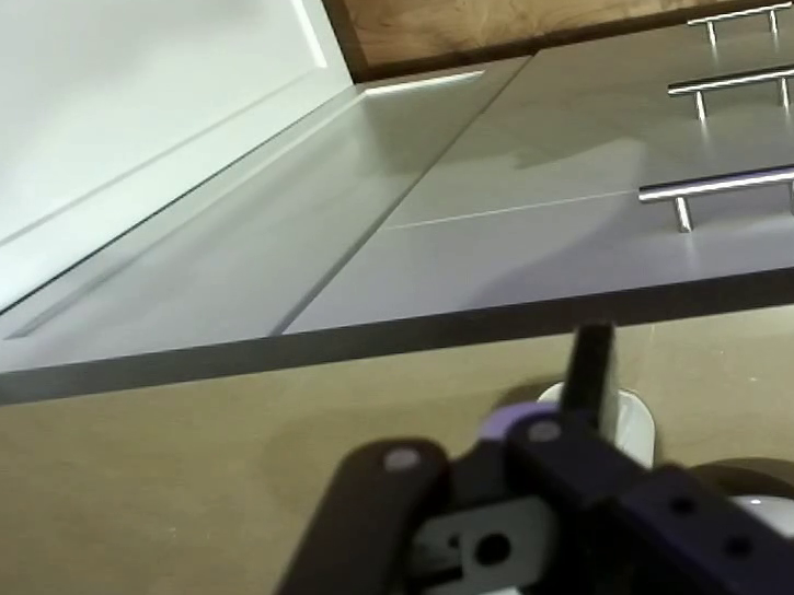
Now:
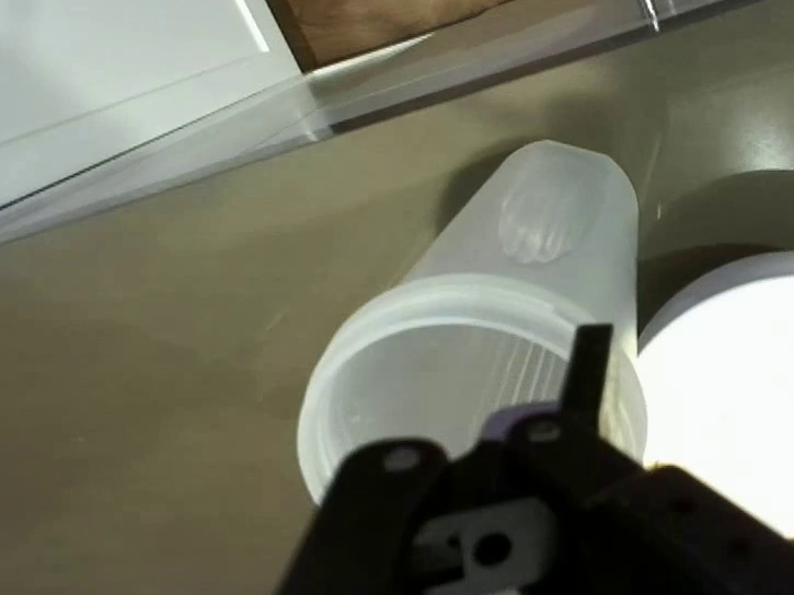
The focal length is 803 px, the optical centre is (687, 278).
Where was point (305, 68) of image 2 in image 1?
[357, 78]
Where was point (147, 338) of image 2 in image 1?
[237, 469]
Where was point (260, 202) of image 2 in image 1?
[346, 389]
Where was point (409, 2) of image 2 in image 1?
[460, 21]
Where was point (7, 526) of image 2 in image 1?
[99, 581]
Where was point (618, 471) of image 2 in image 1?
on the gripper
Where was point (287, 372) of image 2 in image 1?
hidden
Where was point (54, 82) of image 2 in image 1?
[139, 126]
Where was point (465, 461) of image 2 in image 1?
on the gripper
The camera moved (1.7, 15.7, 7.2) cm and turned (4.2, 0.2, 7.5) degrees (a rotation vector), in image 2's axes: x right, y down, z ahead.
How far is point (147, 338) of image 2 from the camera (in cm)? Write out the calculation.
In image 1: (237, 469)
Lens distortion: small
With the camera's turn undone = (237, 469) rotated by (-4.2, -0.2, -7.5) degrees = (256, 592)
Disparity in y = 592 - 338 = 254 px
Pixels from centre = 592 - 278 = 314 px
Depth = (focal length · move down - pixels from centre · move ahead) / disparity = (803 · 15.7 - 314 · 7.2) / 254 = (12607.1 - 2260.8) / 254 = 10346.3 / 254 = 40.7 cm
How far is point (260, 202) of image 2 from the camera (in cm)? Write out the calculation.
In image 1: (346, 389)
Lens distortion: small
With the camera's turn undone = (346, 389) rotated by (-4.2, -0.2, -7.5) degrees = (359, 495)
Disparity in y = 495 - 202 = 293 px
Pixels from centre = 495 - 278 = 217 px
Depth = (focal length · move down - pixels from centre · move ahead) / disparity = (803 · 15.7 - 217 · 7.2) / 293 = (12607.1 - 1562.4) / 293 = 11044.7 / 293 = 37.7 cm
